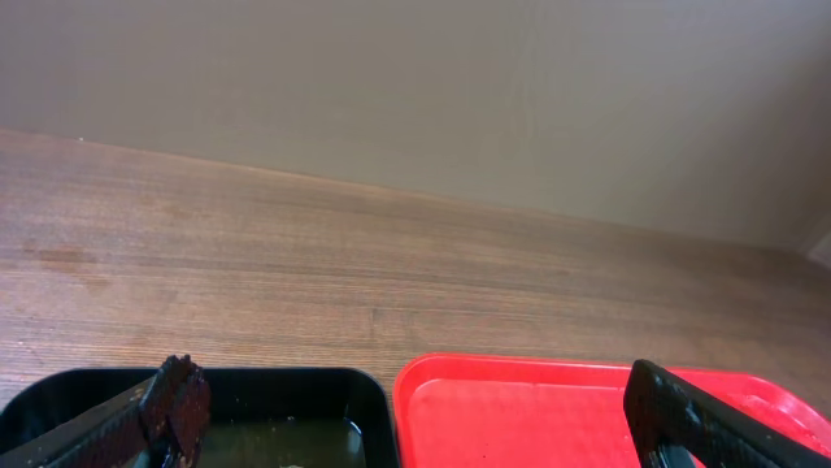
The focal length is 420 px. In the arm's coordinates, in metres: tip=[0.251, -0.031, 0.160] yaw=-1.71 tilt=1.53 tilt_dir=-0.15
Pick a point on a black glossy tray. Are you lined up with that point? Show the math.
Black glossy tray: at (304, 417)
Going straight down, the gripper lands: below the image
Gap right in the image ≈ -0.030 m
Gap up in the image ≈ 0.113 m
Image right, in the arm's axes = (cos(yaw), sin(yaw)) = (cos(-1.71), sin(-1.71)) = (-0.139, -0.990)
Image up, in the arm's axes = (-sin(yaw), cos(yaw)) = (0.990, -0.139)
Move = gap right × image right + gap up × image up = -0.030 × (-0.139, -0.990) + 0.113 × (0.990, -0.139) = (0.116, 0.014) m
Target = tip + move = (0.251, -0.031) + (0.116, 0.014) = (0.367, -0.017) m
Distance to move = √(0.116² + 0.014²) = 0.117 m
Lined up (within 0.02 m)? 0.117 ≥ 0.02, so no
